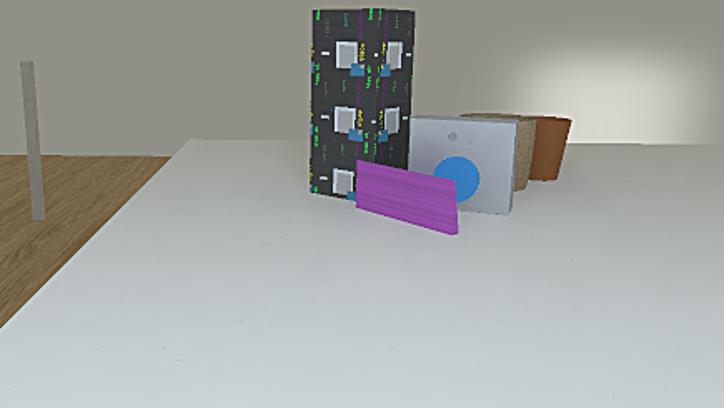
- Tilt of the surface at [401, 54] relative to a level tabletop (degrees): 90
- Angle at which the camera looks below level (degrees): 13
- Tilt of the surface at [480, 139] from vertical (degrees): 0
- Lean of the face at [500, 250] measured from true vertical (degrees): 90
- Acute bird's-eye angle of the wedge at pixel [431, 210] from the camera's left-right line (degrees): 48
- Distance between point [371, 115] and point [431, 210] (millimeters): 142
